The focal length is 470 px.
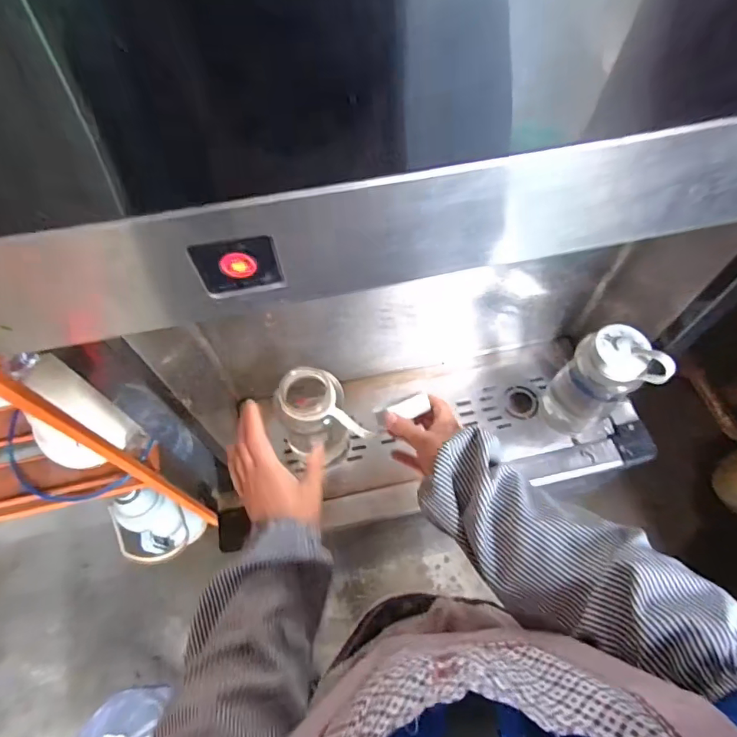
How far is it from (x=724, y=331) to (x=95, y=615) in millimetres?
1924

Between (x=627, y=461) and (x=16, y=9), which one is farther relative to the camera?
(x=627, y=461)

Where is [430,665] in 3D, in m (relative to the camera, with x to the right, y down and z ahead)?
(0.035, 0.170, 0.271)

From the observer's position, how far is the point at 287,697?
37.8 cm

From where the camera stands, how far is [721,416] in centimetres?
134.8

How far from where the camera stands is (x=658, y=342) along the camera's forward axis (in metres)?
0.585

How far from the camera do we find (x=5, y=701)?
3.818ft

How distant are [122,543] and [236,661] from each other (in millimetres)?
939

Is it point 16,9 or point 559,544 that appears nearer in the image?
point 559,544

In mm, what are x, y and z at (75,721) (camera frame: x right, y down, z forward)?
(-734, 884, 1193)

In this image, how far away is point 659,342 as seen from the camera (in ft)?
1.922

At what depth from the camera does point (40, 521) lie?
142.7cm

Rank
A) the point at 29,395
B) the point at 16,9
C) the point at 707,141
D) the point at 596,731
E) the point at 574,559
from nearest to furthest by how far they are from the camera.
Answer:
the point at 596,731
the point at 707,141
the point at 574,559
the point at 16,9
the point at 29,395

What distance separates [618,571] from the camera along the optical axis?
0.338 meters

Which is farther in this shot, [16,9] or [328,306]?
[328,306]

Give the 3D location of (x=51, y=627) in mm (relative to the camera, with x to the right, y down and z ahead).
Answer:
(-862, 703, 1295)

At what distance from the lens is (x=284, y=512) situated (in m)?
0.454

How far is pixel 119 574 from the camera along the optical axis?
1.398 meters

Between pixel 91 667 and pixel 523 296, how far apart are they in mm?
1461

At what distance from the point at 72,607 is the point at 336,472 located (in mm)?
1110

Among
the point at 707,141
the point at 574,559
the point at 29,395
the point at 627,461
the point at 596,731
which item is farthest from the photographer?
the point at 627,461

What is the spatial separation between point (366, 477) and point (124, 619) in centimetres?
111.5

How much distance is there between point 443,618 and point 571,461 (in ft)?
1.107
